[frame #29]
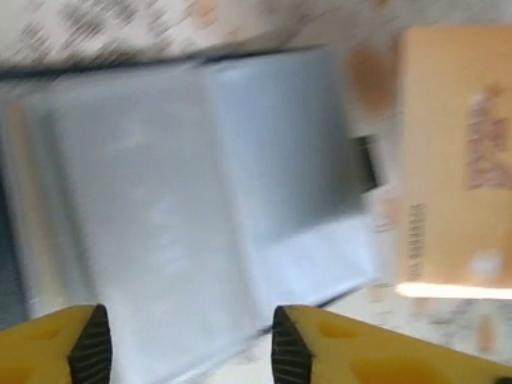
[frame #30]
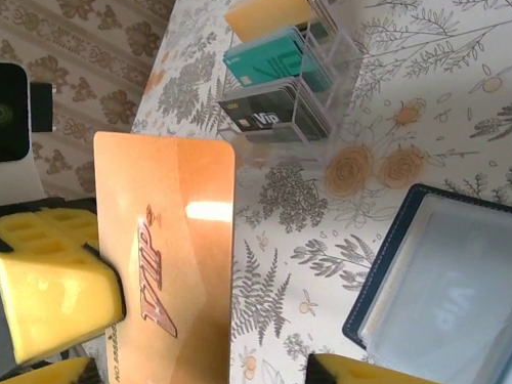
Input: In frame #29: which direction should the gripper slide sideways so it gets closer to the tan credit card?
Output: right
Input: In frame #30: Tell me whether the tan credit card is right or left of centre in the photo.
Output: left
